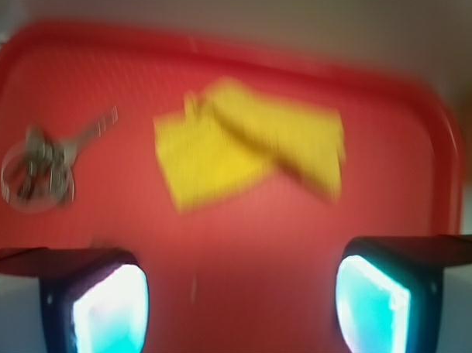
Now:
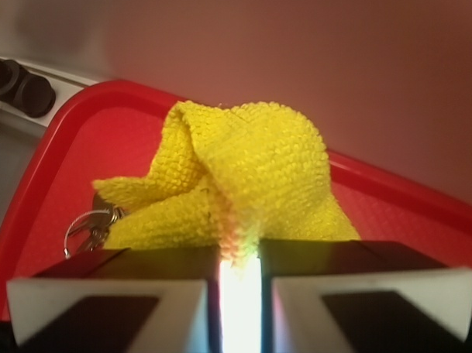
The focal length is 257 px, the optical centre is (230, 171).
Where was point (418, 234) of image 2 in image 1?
[345, 107]
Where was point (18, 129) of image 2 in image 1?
out of view
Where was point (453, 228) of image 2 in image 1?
[381, 96]
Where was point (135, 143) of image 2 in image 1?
[54, 78]
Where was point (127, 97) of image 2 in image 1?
[40, 37]
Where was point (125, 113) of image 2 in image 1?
[42, 53]
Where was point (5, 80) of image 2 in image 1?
out of view
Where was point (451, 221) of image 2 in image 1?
[377, 88]
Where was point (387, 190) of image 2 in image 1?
[306, 69]
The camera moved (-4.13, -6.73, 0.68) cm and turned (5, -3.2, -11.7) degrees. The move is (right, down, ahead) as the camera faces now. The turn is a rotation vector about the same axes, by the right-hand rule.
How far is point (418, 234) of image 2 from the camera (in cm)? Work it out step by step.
Match in image 1: (345, 107)
Lens distortion: too large to triangulate
Depth by eye ≈ 20.5 cm
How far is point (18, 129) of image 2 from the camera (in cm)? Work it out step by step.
Match in image 1: out of view, so can't triangulate
Depth by eye ≈ 24.1 cm
